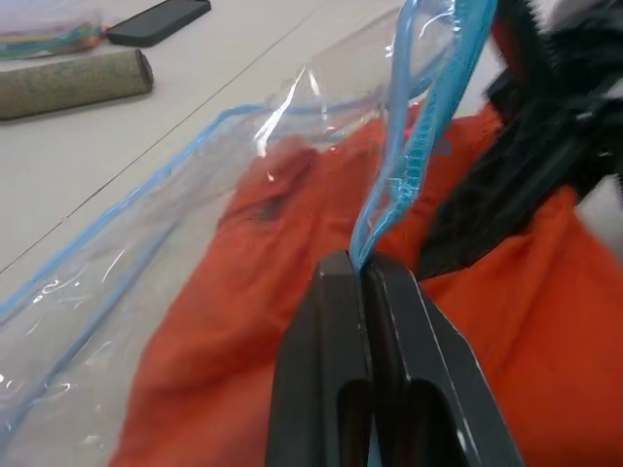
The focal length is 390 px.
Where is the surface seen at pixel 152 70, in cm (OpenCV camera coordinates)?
(-15.5, -16.1, 37.1)

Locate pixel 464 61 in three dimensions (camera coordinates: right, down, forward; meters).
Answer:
(0.035, -0.039, 0.086)

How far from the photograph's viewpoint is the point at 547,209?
0.114m

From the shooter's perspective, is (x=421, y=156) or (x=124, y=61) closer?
(x=421, y=156)

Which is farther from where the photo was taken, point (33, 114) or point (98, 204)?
point (33, 114)

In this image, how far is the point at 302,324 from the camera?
6.9 cm

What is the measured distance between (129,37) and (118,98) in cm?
12.2

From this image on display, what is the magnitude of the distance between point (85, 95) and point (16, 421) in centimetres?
30.9

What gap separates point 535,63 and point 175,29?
0.471 m

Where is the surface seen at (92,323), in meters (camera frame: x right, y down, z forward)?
(-0.103, 0.042, 0.179)

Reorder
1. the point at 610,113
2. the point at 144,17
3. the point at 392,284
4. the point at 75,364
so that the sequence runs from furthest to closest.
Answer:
the point at 144,17
the point at 75,364
the point at 610,113
the point at 392,284

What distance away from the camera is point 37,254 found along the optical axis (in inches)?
8.82

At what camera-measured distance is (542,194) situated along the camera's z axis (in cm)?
11.2

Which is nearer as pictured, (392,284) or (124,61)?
(392,284)

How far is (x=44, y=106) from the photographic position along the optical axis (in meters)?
0.354

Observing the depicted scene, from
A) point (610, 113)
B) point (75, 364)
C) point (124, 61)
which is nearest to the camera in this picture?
point (610, 113)

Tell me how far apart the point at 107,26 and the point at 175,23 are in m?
0.085

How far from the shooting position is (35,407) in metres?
0.150

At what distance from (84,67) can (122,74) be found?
0.033m

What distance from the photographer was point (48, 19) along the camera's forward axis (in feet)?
1.545

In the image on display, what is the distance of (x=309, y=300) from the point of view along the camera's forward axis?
0.075 m

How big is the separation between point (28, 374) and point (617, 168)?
0.230 metres

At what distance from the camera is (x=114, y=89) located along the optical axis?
0.360 meters
